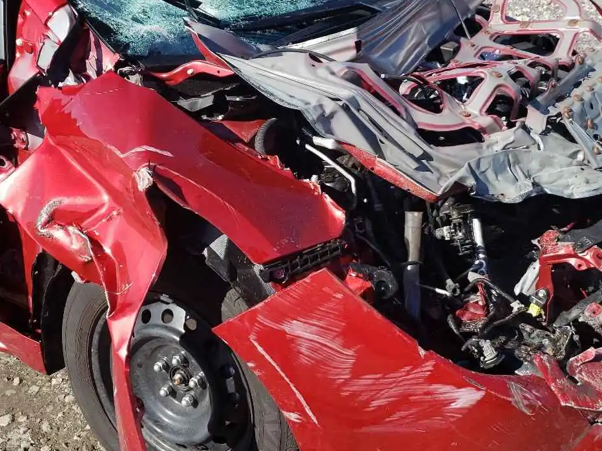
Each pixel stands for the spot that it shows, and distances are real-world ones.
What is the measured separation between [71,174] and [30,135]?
30cm

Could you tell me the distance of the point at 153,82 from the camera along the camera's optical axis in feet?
7.30

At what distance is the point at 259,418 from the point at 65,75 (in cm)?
110

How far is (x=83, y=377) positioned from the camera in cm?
239

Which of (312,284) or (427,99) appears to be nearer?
(312,284)

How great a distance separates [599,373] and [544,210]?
695 mm

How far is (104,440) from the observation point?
245cm

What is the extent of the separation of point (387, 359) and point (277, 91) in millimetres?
757

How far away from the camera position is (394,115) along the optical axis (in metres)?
2.11

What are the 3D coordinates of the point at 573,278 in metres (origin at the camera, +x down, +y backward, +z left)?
(0.15, -2.22, -0.78)

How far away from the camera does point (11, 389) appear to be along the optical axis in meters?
2.88

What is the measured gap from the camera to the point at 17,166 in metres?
2.20

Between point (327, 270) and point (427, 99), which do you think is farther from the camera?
point (427, 99)

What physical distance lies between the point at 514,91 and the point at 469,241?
1.65 feet

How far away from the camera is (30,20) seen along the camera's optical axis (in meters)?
2.17

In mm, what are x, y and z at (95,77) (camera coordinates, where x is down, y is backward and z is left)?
(-414, -2137, 575)

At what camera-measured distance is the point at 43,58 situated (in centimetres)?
213

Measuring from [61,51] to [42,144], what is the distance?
0.29m

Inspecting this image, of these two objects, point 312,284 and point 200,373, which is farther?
point 200,373

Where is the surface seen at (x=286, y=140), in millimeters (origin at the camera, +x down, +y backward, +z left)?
(-251, -2265, 43)

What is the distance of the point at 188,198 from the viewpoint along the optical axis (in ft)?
5.94
